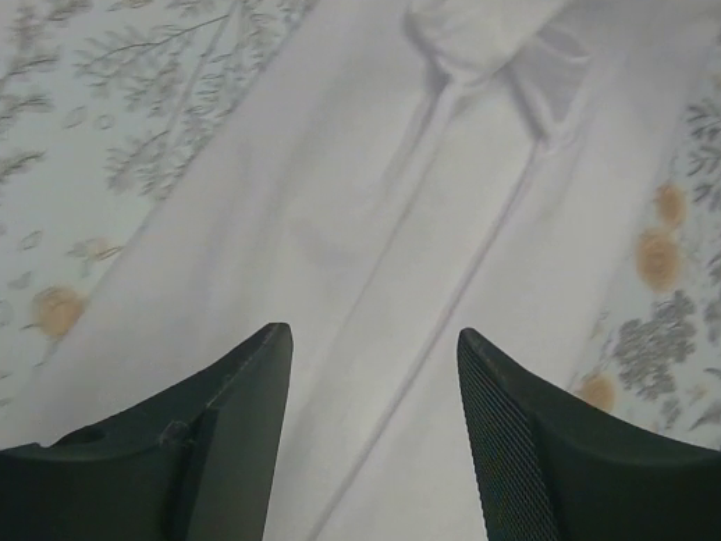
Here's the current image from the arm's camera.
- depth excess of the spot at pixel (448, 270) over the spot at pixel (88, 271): 65 mm
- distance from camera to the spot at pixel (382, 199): 284 mm
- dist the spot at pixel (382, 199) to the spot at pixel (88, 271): 141 mm
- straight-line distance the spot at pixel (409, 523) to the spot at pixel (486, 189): 183 mm
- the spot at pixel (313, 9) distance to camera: 281 mm
